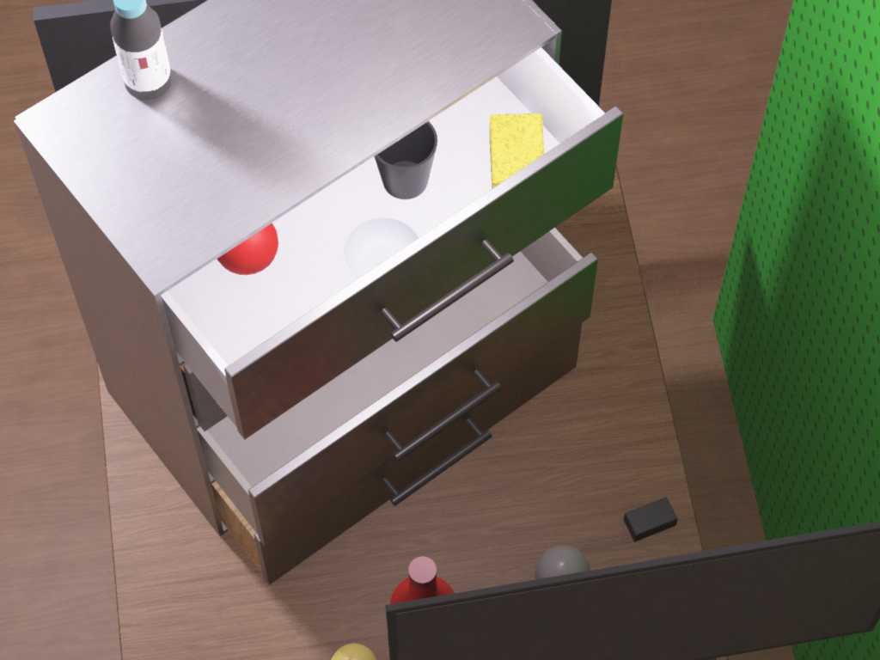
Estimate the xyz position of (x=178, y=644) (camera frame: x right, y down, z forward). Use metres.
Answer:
(-0.315, 0.379, 2.440)

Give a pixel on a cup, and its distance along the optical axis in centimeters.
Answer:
[408,162], 218.5 centimeters

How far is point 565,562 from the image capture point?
2.415m

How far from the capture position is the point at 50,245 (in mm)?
3390

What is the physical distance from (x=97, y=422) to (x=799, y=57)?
1309 millimetres

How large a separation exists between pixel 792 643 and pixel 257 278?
763 mm

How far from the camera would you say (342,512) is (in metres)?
2.441

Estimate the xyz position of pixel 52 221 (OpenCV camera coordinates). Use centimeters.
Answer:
(-41.8, -11.7, 218.8)

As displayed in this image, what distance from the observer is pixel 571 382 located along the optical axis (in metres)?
2.598

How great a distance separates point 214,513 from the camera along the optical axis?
243.7cm

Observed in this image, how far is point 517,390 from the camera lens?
8.274 feet

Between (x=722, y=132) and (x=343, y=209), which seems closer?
(x=343, y=209)

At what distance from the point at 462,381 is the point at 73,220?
0.511 m

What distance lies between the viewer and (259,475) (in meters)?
2.361

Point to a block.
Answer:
(650, 519)

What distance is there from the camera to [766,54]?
356.3 centimetres

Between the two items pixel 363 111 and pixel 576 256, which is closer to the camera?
pixel 363 111

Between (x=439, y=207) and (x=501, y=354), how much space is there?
25.9 cm
